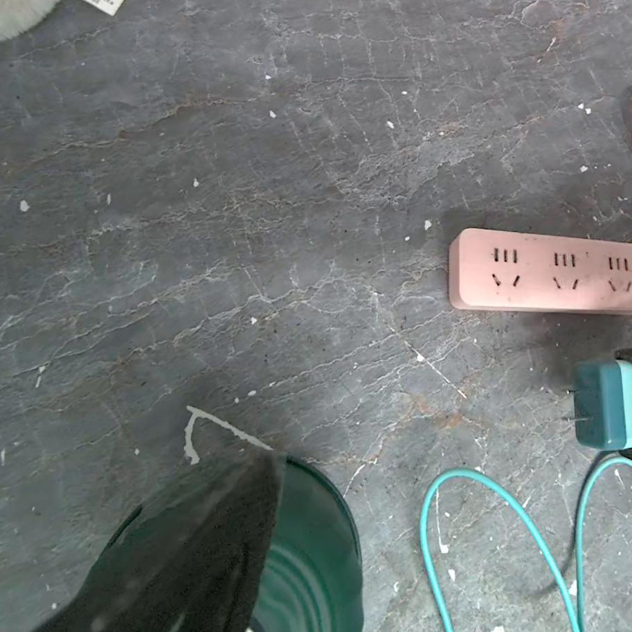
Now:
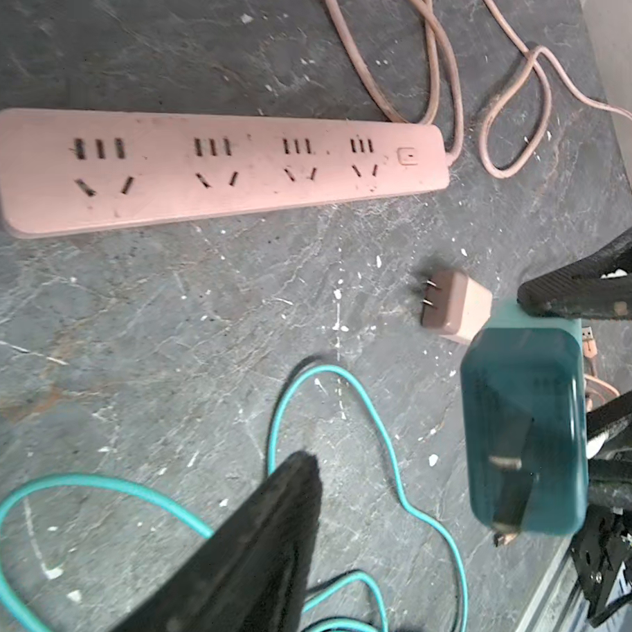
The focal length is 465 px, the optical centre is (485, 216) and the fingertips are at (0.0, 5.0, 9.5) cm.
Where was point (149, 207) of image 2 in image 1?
[526, 297]
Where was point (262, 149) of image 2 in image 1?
[594, 264]
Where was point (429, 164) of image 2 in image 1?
out of view
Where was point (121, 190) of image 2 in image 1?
[513, 283]
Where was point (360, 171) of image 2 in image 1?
out of view
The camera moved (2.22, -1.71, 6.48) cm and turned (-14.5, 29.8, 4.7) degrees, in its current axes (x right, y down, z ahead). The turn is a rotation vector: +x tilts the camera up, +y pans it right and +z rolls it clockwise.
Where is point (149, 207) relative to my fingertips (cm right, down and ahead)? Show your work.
Match in image 1: (526, 297)
Lens distortion: small
Without the rotation = (526, 297) rotated by (14.5, -29.8, -4.7) degrees = (273, 185)
Disparity in x = 273 - 149 = 124 px
Pixels from centre = 273 - 485 = -212 px
Depth = (focal length * move right - pixels from centre * move ahead) / disparity = (465 * 2.22 - (-212) * 6.48) / 124 = (1032.3 - (-1373.76)) / 124 = 2406.06 / 124 = 19.4 cm
Right of the camera = (x - centre x) * depth / focal length = (149 - 485) * 19.4 / 465 = -14.0 cm
Down from the camera = (y - centre y) * depth / focal length = (207 - 216) * 19.4 / 465 = -0.4 cm
From the fingertips = (right, down, depth) - fingertips = (-14.0, -0.4, 19.4) - (0.0, 5.0, 9.5) = (-14.0, -5.4, 9.9) cm
Between the fingers? no
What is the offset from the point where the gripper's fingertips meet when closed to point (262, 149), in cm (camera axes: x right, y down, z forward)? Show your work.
Match in image 1: (594, 264)
Lens distortion: small
Without the rotation = (594, 264) rotated by (14.5, -29.8, -4.7) degrees = (344, 144)
Disparity in x = 344 - 262 = 82 px
Pixels from centre = 344 - 485 = -141 px
Depth = (focal length * move right - pixels from centre * move ahead) / disparity = (465 * 2.22 - (-141) * 6.48) / 82 = (1032.3 - (-913.68)) / 82 = 1945.98 / 82 = 23.7 cm
Right of the camera ~ -11.4 cm
Down from the camera ~ -3.2 cm
From the fingertips = (right, down, depth) - fingertips = (-11.4, -3.2, 23.7) - (0.0, 5.0, 9.5) = (-11.4, -8.2, 14.2) cm
Between the fingers? no
